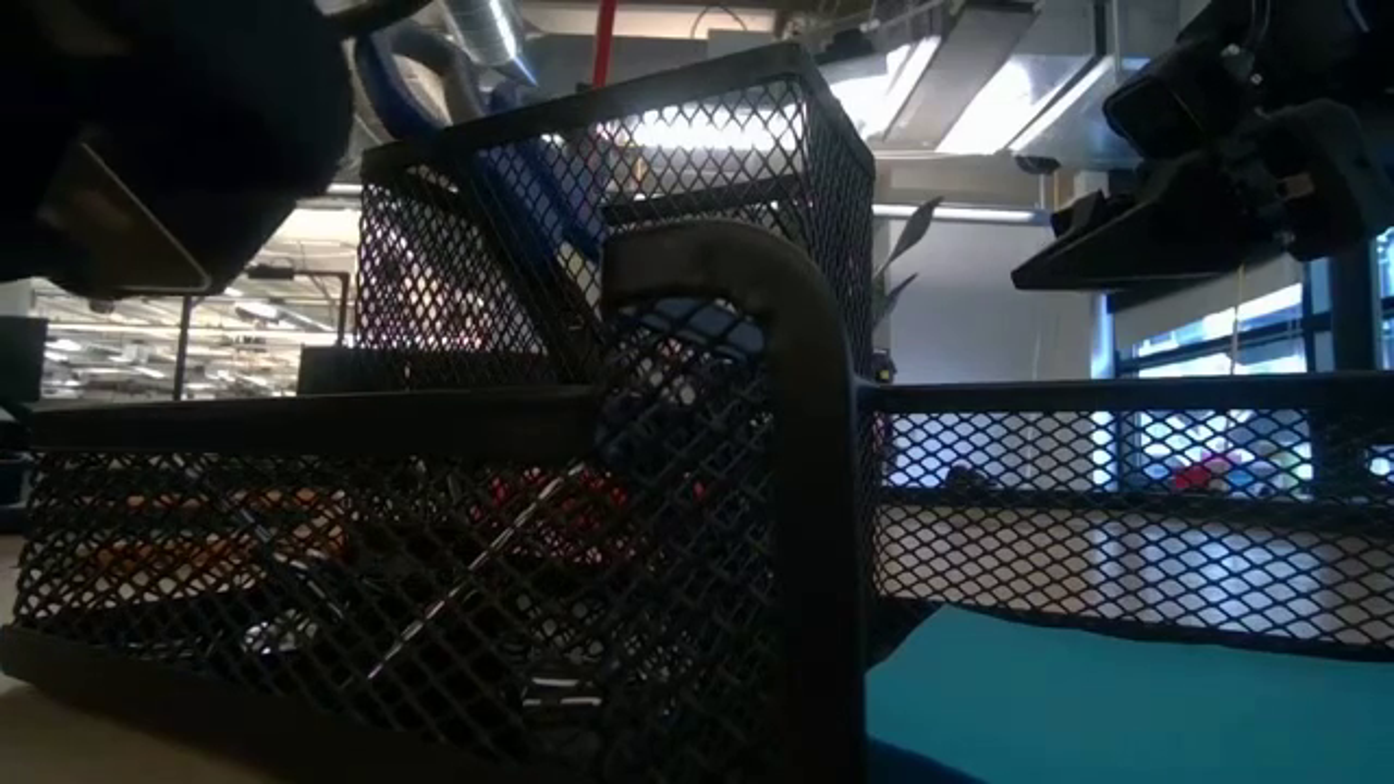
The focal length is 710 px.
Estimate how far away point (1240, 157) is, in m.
0.36
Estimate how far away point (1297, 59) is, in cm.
36.7
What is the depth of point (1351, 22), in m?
0.36
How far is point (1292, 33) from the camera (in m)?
0.37
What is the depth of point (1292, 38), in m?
0.37
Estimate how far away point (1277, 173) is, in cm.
31.8
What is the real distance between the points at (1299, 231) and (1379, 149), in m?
0.09
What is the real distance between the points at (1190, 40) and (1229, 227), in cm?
10.5
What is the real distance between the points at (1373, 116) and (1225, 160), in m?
0.08
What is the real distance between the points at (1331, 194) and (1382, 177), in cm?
12.3
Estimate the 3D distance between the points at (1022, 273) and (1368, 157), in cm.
16.8
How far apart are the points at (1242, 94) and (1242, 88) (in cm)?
0.3
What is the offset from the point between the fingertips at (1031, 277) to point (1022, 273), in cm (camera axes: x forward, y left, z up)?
1.7, -0.3, 0.5
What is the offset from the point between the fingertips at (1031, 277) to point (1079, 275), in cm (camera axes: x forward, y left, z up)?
-2.3, -1.3, -0.3
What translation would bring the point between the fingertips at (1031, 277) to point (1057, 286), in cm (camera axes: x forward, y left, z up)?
1.9, -2.4, -0.2
